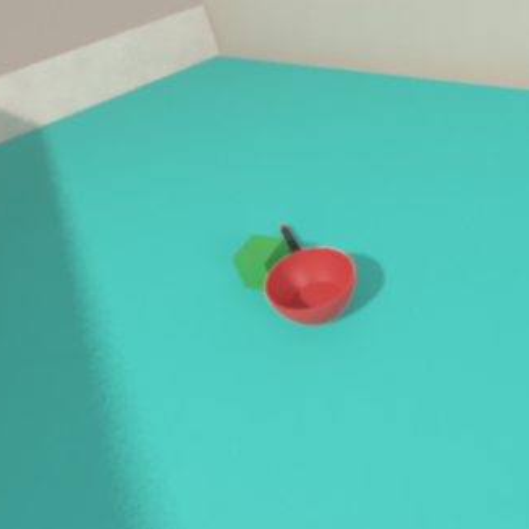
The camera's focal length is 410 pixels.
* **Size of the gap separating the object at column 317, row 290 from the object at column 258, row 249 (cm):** 0.7
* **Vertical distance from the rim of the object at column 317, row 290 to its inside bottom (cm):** 3.1
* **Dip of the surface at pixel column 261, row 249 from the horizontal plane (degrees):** 1
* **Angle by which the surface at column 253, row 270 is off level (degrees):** 89
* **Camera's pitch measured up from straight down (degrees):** 53
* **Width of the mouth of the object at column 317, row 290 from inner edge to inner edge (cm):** 7.5
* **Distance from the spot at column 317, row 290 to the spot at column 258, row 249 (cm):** 6.9
